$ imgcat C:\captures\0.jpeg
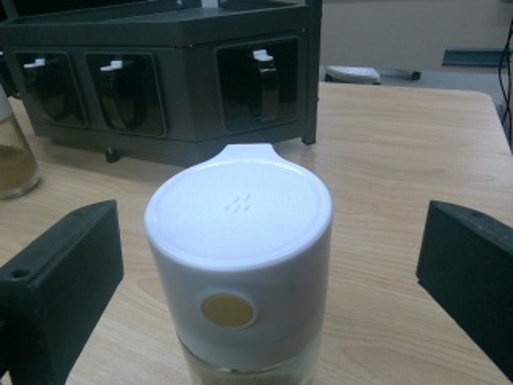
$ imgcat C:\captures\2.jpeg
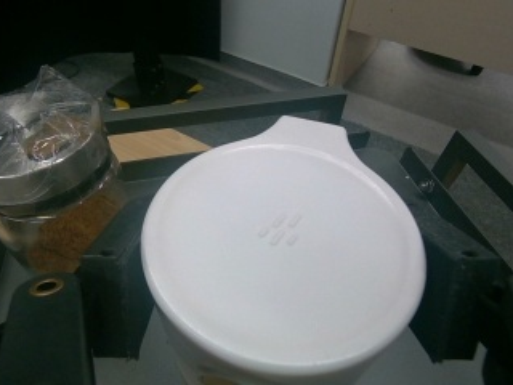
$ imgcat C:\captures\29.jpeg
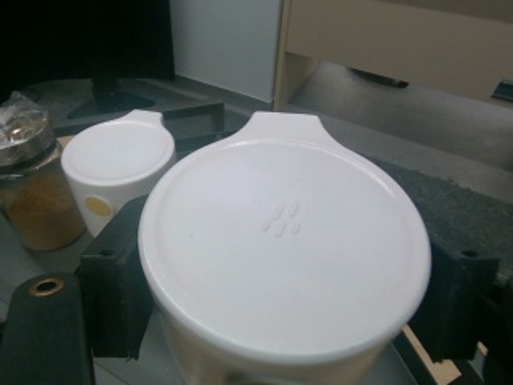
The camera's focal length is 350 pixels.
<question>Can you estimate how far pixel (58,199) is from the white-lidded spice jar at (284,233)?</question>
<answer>Estimated: 24.3 cm.</answer>
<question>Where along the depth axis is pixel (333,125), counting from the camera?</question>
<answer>Around 176.5 cm.</answer>
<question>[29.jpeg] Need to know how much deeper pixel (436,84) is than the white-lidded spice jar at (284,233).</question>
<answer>Roughly 130.3 cm.</answer>
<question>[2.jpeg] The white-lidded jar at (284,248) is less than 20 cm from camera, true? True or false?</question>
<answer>true</answer>
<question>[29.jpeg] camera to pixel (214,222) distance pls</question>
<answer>Its depth is about 7.6 cm.</answer>
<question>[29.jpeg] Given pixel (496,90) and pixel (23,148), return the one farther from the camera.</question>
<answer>It's pixel (496,90).</answer>
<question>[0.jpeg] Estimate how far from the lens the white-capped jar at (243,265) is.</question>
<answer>The depth is 9.3 cm.</answer>
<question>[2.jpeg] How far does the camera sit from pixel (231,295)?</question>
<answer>It's 6.7 cm away.</answer>
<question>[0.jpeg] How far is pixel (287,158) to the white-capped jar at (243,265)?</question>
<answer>Roughly 32.6 cm.</answer>
